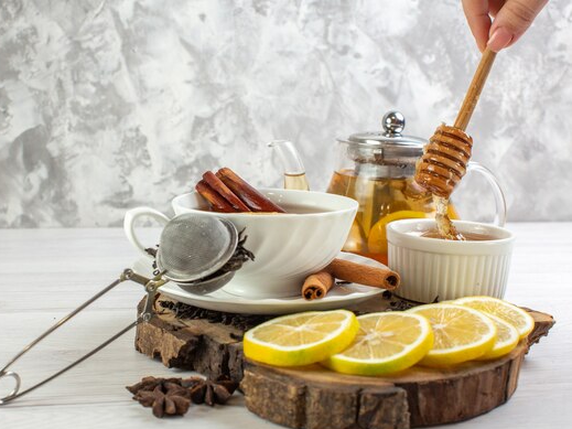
Distance of the wooden honey dipper from the lens? Its depth is about 719 mm.
how far apart the white saucer at pixel column 274, row 303 and the wooden honey dipper at pixel column 452, row 141 Somewhere around 149 mm.
Report the depth value at the white ramekin. 721 mm or so.
How far would I have to move to get from the glass teapot at pixel column 380, row 182 to the white ramekin at pixel column 449, row 260 in a straight line? Somewhere around 97 mm.
